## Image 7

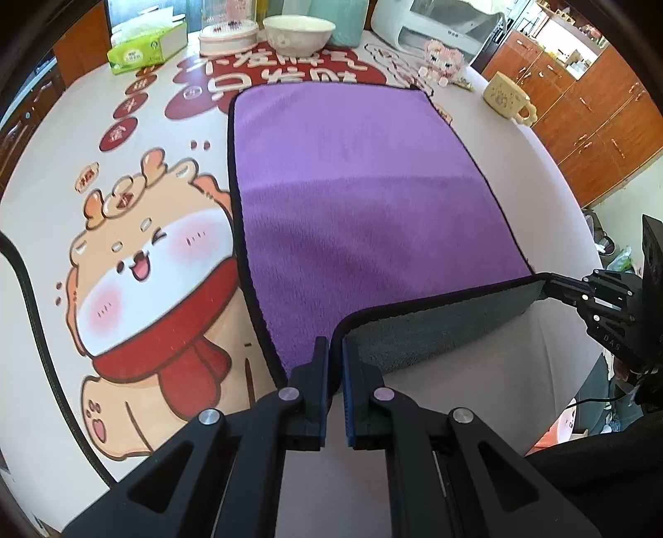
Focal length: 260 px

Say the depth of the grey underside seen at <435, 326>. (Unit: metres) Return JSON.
{"estimate_m": 0.144}
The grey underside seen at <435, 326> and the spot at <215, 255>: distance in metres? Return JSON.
{"estimate_m": 0.156}
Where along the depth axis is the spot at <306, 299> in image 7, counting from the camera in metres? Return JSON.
{"estimate_m": 0.170}
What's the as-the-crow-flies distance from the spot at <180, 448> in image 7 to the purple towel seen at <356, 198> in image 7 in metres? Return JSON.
{"estimate_m": 0.203}
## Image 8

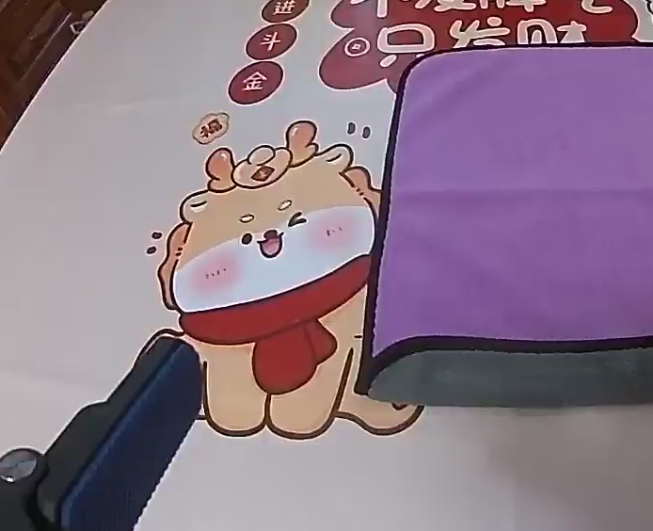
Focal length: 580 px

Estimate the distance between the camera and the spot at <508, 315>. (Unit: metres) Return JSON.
{"estimate_m": 0.357}
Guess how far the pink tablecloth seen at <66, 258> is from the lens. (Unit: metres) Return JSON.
{"estimate_m": 0.478}
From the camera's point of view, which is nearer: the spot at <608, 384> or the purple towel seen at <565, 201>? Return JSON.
{"estimate": "spot at <608, 384>"}
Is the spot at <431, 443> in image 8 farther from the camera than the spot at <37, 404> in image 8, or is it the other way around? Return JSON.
{"estimate": "spot at <37, 404> in image 8"}
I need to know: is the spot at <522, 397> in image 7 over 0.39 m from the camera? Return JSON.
{"estimate": false}
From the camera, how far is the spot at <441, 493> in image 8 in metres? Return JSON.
{"estimate_m": 0.314}
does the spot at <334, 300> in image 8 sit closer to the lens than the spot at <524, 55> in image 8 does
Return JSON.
{"estimate": true}
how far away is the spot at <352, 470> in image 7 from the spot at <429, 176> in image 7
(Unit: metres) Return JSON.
{"estimate_m": 0.273}
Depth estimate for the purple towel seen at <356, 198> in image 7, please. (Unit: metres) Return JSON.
{"estimate_m": 0.205}
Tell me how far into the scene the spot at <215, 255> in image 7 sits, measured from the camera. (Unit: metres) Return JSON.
{"estimate_m": 0.171}
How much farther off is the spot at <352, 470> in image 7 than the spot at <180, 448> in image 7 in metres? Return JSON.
{"estimate_m": 0.096}
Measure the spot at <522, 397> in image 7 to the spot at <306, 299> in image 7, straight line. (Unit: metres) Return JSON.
{"estimate_m": 0.242}
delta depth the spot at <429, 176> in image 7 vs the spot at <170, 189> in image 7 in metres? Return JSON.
{"estimate_m": 0.057}
